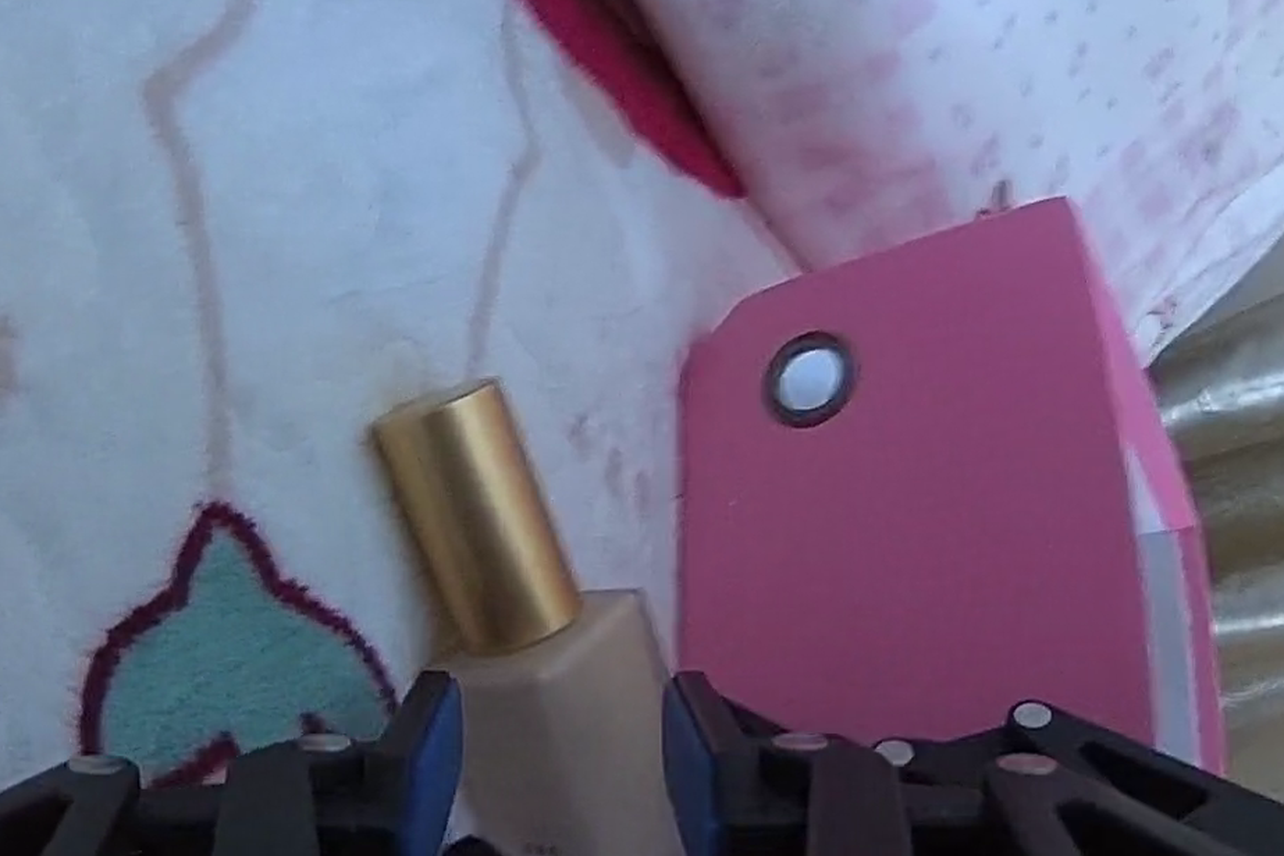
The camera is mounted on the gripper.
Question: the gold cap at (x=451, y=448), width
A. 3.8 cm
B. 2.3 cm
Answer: B

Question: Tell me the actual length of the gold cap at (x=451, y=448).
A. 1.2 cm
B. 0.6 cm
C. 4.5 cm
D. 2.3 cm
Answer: C

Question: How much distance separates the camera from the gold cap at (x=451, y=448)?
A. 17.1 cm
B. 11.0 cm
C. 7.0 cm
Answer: A

